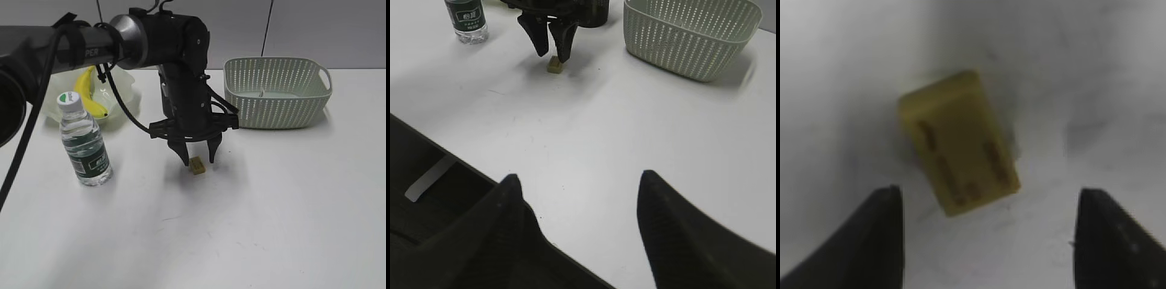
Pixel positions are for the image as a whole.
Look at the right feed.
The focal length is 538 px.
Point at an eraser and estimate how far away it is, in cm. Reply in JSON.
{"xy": [959, 141], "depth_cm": 13.8}
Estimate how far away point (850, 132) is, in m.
0.145
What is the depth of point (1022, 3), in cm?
13.6
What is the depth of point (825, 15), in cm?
13.1
